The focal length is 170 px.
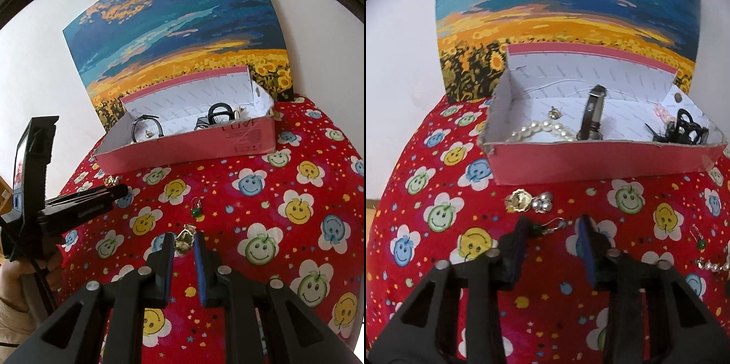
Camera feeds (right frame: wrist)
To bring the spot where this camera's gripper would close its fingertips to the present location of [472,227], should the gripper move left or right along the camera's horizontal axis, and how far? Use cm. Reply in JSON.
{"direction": "left", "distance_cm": 6.2}

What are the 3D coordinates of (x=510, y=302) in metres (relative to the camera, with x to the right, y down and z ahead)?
(-0.025, 0.080, 0.091)

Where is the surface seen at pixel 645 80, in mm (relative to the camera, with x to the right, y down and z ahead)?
(159, -166, 211)

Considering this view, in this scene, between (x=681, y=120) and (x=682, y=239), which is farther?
(x=681, y=120)

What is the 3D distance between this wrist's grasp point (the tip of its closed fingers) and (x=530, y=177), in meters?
0.040

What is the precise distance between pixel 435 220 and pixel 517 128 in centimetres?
13.2

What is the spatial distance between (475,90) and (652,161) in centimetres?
28.2

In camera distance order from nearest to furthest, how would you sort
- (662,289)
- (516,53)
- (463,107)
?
(662,289) → (516,53) → (463,107)

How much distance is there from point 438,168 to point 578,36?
0.268 meters

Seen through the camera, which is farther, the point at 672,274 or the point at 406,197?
the point at 406,197

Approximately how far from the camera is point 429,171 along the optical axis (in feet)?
0.511

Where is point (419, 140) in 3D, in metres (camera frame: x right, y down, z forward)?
(-0.185, -0.058, 0.190)

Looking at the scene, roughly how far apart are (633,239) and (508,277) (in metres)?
0.097

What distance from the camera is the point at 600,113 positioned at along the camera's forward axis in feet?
0.538

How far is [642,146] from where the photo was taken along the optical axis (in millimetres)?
111

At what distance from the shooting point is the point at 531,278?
0.336ft

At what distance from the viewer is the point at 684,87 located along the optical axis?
237 mm

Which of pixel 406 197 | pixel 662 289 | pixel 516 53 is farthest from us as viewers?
pixel 516 53

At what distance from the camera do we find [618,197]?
138mm

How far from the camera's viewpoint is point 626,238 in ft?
0.383

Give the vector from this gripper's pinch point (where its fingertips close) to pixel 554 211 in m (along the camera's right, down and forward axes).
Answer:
(0.001, -0.009, 0.000)

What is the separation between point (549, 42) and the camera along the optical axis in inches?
6.63

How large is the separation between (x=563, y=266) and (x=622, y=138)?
15.3 cm

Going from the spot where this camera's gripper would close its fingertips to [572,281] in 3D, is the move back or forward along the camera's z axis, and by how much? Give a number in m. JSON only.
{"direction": "back", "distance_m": 0.031}

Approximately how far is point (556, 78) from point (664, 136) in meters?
0.176

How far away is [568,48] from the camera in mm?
177
